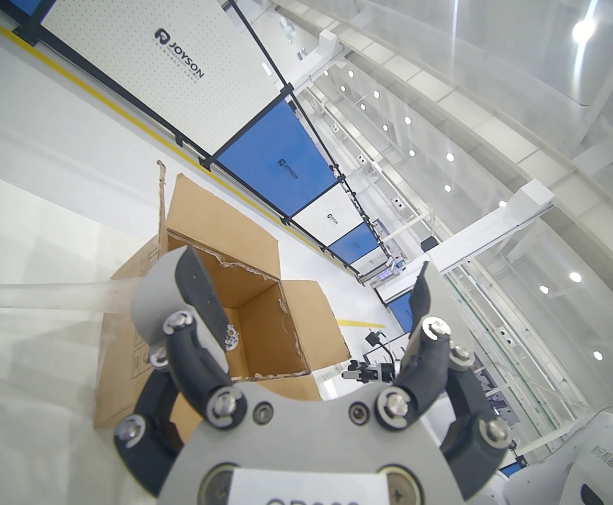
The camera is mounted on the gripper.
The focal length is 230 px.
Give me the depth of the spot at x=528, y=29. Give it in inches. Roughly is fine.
99 inches.
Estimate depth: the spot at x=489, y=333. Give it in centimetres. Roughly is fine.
552 centimetres.
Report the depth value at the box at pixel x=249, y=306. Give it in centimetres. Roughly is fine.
60 centimetres.
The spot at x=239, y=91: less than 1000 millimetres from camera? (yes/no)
No.
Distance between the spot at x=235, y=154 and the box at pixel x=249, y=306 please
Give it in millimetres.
2275 millimetres.
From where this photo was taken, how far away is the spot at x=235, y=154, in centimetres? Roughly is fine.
242 centimetres.
